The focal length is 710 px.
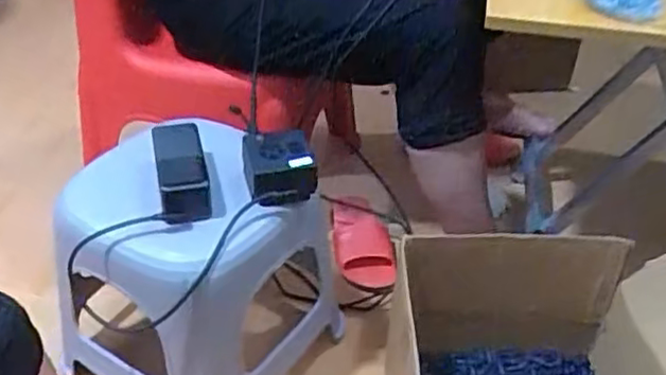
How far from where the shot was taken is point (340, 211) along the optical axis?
1236 millimetres

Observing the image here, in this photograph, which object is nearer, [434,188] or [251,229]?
[251,229]

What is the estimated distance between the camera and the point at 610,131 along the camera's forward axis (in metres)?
1.28

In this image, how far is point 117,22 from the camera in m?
1.21

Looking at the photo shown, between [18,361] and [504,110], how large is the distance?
137.7 cm

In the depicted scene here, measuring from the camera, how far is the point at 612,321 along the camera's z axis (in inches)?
37.22

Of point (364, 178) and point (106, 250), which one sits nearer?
point (106, 250)

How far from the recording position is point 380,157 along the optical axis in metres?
1.30

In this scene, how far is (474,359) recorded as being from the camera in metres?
0.96

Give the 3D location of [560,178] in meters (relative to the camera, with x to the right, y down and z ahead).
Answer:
(0.450, -0.018, 1.401)

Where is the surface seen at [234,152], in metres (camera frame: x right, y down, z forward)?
(-0.120, -0.044, 0.867)

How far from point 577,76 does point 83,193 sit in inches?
49.93

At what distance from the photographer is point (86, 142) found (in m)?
1.50

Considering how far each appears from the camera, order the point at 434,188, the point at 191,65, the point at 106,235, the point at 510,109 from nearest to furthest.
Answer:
the point at 106,235 < the point at 191,65 < the point at 434,188 < the point at 510,109

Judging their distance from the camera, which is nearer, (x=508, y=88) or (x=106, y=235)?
(x=106, y=235)

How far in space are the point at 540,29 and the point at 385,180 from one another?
59.6 centimetres

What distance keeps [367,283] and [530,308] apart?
0.888 feet

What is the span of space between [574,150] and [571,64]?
263 mm

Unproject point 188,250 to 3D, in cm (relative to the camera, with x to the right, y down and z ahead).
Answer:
(-15.6, 6.8, 76.4)

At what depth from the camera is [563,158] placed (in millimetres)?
1355

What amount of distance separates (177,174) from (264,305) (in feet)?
1.23

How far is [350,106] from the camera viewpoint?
1143 millimetres

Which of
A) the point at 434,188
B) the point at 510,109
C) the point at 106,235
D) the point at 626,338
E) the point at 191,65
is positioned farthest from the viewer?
the point at 510,109
